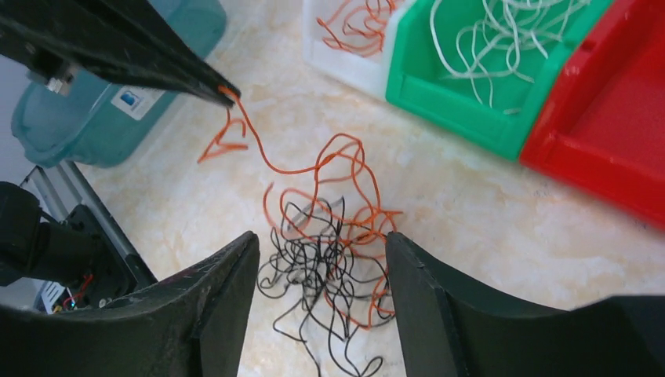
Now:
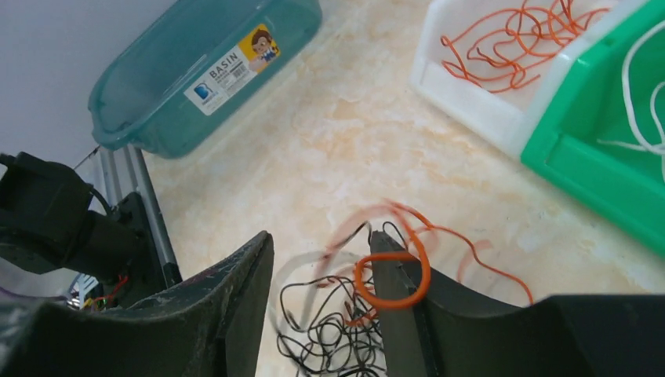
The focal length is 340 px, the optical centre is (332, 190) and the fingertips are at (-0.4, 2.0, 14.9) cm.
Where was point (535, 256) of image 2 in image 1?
[408, 167]
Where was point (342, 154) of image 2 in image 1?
[262, 128]
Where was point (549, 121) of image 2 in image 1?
[395, 67]
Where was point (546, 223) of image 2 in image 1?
[414, 143]
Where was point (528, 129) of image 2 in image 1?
[385, 76]
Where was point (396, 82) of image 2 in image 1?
[296, 62]
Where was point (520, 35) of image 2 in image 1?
[381, 10]
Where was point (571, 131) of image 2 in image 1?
[414, 73]
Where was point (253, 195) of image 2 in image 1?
[194, 178]
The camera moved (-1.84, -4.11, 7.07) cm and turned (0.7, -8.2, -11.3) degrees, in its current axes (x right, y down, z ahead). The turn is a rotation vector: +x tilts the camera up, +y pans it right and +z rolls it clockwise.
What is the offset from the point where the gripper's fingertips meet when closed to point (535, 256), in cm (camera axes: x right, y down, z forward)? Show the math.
In image 1: (408, 167)
Lens distortion: small
Without the rotation = (408, 167) rotated by (-0.7, 8.2, 11.3) degrees = (464, 191)
Disparity in x = 464 − 535 = -71 px
Pixels from centre = 464 − 332 = 132 px
Depth = (focal length × move right − pixels from centre × move ahead) / disparity = (340 × (-1.84) − 132 × 7.07) / (-71) = (-625.6 − 933.24) / (-71) = -1558.84 / (-71) = 22.0 cm
Right of the camera ≈ 13.3 cm
Down from the camera ≈ 4.3 cm
From the fingertips = (right, down, depth) − fingertips = (13.3, 4.3, 22.0) − (-0.4, 2.0, 14.9) = (13.7, 2.3, 7.1) cm
If I closed now, would that point be between the fingertips? no
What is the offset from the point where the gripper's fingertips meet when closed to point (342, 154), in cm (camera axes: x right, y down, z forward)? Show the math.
In image 1: (262, 128)
Lens distortion: small
Without the rotation = (262, 128) rotated by (-0.7, 8.2, 11.3) degrees = (324, 126)
Disparity in y = 126 − 154 = -28 px
Pixels from centre = 126 − 190 = -64 px
Depth = (focal length × move down − pixels from centre × move ahead) / disparity = (340 × (-4.11) − (-64) × 7.07) / (-28) = (-1397.4 − (-452.48)) / (-28) = -944.92 / (-28) = 33.7 cm
Right of the camera = (x − centre x) × depth / focal length = (342 − 332) × 33.7 / 340 = 1.0 cm
Down from the camera = (y − centre y) × depth / focal length = (154 − 190) × 33.7 / 340 = -3.6 cm
From the fingertips = (right, down, depth) − fingertips = (1.0, -3.6, 33.7) − (-0.4, 2.0, 14.9) = (1.4, -5.6, 18.8) cm
If I closed now, would that point be between the fingertips? no
